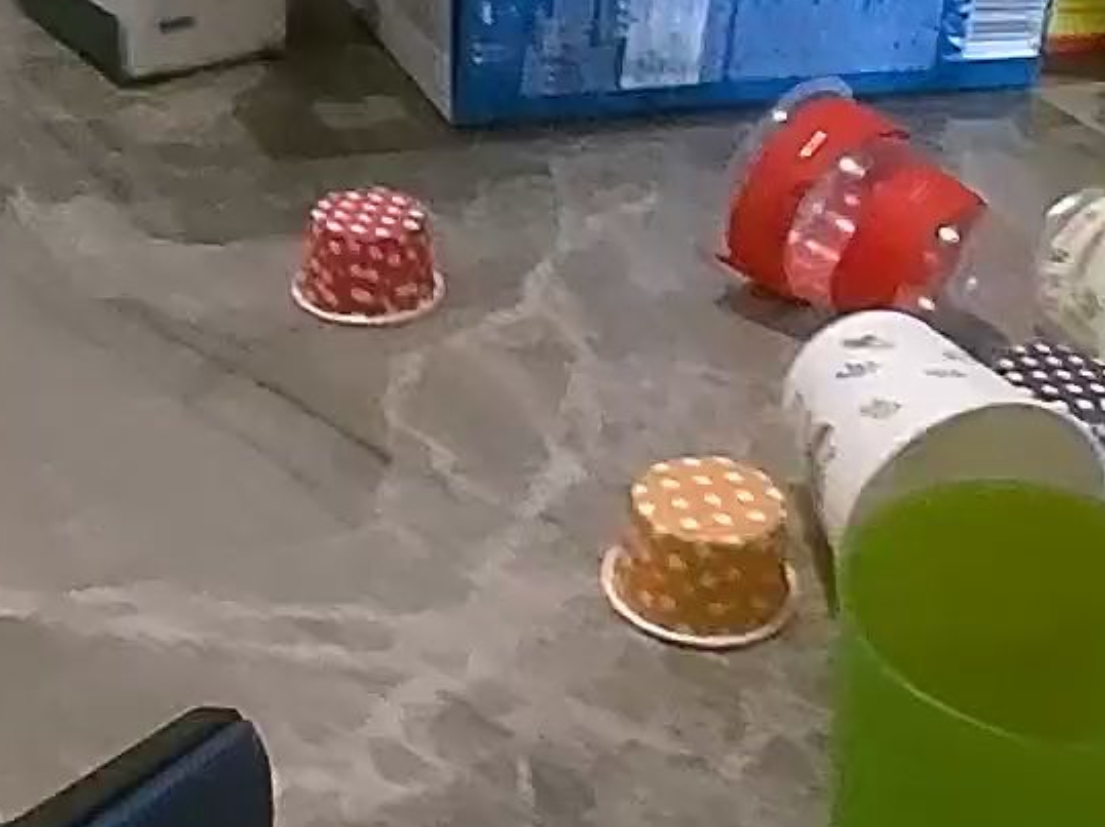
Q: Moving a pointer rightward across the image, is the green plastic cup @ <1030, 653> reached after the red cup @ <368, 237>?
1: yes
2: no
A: 1
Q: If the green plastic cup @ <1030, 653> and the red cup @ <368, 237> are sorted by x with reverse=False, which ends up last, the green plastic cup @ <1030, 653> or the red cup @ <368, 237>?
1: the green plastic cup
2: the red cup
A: 1
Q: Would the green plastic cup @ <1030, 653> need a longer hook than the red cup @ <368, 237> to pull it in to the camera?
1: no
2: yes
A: 1
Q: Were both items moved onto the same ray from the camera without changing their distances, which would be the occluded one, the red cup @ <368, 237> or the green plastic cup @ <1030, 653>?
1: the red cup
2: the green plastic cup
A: 1
